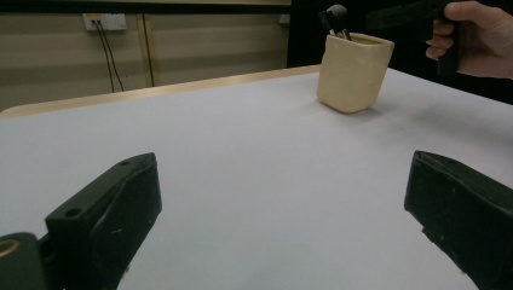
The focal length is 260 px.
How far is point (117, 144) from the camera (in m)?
0.30
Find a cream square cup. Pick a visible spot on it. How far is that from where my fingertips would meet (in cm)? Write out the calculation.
Where the fingertips would meet: at (280, 160), depth ~ 11.2 cm
Cream square cup: at (357, 58), depth ~ 36.8 cm
Forward = object depth - fingertip depth = 36.8 - 11.2 = 25.6 cm
Right of the fingertips ~ 13.3 cm
Down from the fingertips ~ -12.8 cm
Straight-line distance = sqrt(forward**2 + right**2 + down**2) = sqrt(25.6**2 + 13.3**2 + (-12.8)**2) = 31.6 cm
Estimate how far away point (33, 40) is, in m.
1.09
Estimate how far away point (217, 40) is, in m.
1.57
